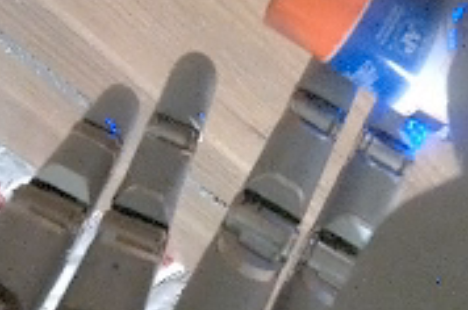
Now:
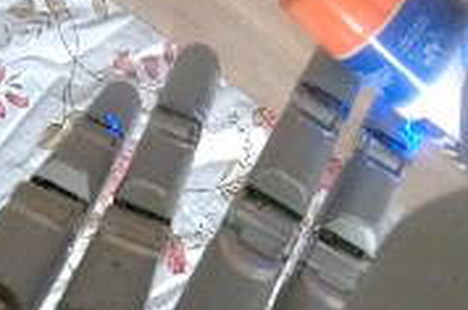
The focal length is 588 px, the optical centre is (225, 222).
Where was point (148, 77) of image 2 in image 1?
hidden
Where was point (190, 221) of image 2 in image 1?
out of view
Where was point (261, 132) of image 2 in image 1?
hidden
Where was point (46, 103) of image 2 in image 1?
out of view
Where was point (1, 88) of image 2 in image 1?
out of view
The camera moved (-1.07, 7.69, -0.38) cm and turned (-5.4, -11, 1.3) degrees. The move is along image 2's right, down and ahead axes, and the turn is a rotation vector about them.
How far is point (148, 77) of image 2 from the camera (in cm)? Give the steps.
Match in image 1: hidden, so can't triangulate
Depth: about 62.4 cm
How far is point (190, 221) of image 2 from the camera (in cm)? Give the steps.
Match in image 1: out of view, so can't triangulate
Depth: about 65.4 cm
